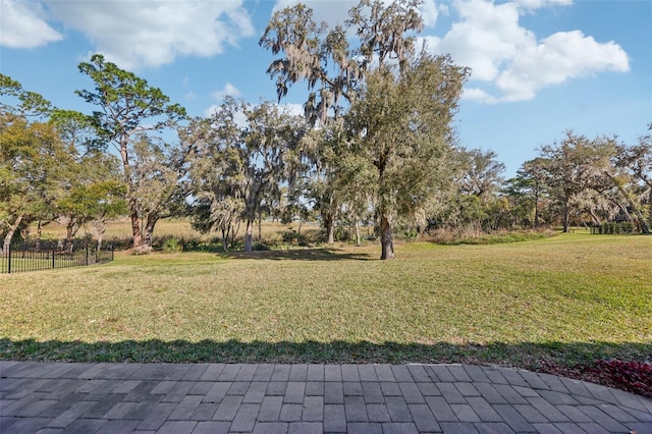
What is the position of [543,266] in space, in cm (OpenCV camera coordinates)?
(499, 113, 689)

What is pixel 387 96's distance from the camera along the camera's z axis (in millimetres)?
9234

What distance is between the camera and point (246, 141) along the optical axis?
15.9 m

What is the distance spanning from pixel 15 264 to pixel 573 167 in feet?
93.4

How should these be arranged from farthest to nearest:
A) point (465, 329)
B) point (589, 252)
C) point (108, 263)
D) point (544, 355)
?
point (108, 263) → point (589, 252) → point (465, 329) → point (544, 355)

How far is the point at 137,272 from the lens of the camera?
7812 mm

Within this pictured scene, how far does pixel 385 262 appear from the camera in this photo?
9.38 meters

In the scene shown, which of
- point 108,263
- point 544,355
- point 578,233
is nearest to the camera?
point 544,355

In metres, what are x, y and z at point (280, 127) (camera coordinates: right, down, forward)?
(-2.40, -4.72, 15.90)

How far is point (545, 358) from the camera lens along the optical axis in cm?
302

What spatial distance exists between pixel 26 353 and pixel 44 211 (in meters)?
13.7

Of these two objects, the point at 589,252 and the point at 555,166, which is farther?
the point at 555,166

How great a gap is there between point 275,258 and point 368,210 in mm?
4336

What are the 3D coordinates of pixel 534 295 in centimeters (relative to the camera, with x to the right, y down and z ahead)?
(339, 128, 488)

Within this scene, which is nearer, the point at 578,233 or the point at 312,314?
the point at 312,314

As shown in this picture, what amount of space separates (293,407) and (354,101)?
9.67 m

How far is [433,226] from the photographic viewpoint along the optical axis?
20.0 metres

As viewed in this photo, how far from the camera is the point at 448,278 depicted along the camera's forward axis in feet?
20.1

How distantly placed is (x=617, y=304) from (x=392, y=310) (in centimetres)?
332

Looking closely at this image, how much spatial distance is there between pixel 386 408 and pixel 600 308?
415 centimetres

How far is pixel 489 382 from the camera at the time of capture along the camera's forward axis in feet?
8.27

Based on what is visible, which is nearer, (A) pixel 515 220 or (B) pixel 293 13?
(B) pixel 293 13

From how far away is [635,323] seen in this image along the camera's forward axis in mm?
3859
